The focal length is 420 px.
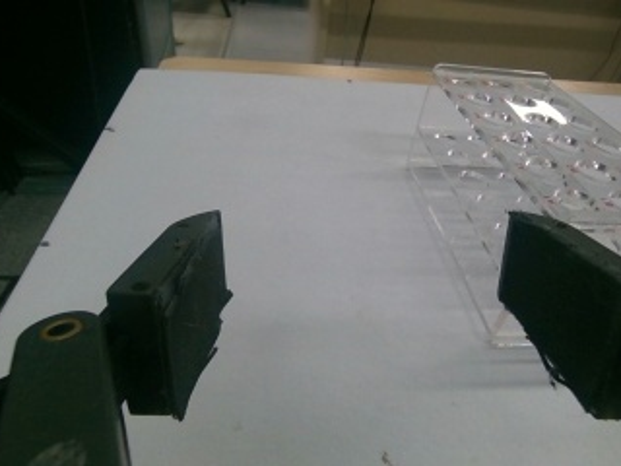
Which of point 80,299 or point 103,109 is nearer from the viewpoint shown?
point 80,299

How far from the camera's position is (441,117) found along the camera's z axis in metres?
0.38

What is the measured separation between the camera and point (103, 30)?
47.37 inches

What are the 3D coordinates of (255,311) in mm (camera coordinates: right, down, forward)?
(-25, 36, 194)

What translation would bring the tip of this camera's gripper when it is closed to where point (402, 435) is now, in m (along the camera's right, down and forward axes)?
(0.022, 0.073, 0.044)

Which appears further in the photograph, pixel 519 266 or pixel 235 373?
pixel 235 373

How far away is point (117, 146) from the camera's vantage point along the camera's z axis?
29.0 centimetres

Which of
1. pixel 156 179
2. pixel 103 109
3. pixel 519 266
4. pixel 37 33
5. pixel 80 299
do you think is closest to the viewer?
pixel 519 266

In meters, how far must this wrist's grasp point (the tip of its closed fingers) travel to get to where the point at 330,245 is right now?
0.12

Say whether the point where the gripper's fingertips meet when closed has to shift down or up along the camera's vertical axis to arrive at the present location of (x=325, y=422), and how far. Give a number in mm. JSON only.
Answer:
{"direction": "down", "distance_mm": 69}

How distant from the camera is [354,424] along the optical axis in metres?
0.16

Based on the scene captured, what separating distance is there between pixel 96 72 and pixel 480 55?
1301 millimetres

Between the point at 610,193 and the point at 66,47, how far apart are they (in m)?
1.36

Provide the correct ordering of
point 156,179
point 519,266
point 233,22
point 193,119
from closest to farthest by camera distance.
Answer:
point 519,266, point 156,179, point 193,119, point 233,22

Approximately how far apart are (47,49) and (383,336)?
1.34 m

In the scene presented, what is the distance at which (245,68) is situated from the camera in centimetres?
47.8

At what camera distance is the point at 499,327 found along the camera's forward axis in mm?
184

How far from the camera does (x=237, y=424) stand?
154mm

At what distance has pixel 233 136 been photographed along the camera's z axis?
316mm

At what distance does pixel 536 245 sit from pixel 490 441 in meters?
0.10

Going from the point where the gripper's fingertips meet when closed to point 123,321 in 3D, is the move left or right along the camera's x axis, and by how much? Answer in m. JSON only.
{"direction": "left", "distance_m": 0.043}

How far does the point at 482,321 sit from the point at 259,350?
10.7cm

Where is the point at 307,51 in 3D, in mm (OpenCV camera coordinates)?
(-17, -1128, 2616)

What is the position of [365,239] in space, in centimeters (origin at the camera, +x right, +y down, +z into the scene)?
(3.1, 0.4, 23.8)

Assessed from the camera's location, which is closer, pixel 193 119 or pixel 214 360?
pixel 214 360

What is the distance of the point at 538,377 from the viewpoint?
0.587 ft

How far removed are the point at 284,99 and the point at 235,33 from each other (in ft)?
9.25
